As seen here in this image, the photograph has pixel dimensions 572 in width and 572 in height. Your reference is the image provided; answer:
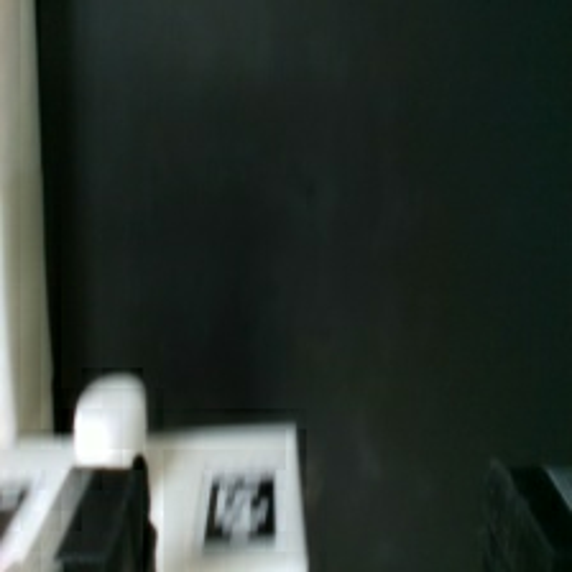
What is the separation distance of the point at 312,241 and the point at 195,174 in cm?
5.5

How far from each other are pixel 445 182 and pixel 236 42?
0.10m

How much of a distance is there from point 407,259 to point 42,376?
16.4cm

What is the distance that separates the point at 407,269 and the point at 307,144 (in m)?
0.06

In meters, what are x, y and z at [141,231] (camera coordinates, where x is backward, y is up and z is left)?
(-0.179, 0.013, 0.066)

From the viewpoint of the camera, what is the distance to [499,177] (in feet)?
0.61

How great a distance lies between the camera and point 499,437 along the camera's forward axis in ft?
0.68

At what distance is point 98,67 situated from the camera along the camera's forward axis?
16.7 cm

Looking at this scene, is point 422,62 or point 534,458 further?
point 534,458

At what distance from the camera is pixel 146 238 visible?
0.18 m

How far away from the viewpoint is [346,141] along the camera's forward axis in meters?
0.18

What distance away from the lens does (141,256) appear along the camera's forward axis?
0.593 ft

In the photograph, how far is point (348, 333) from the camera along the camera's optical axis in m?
0.19

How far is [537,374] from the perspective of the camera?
0.663ft

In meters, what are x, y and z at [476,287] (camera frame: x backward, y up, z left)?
(-0.193, -0.002, -0.089)

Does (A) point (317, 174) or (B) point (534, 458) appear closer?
(A) point (317, 174)

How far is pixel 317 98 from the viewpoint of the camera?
0.17 meters

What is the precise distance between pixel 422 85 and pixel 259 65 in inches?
2.79

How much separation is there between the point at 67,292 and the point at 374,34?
0.15 metres

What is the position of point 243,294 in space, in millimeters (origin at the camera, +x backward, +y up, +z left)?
(-186, -4, 21)
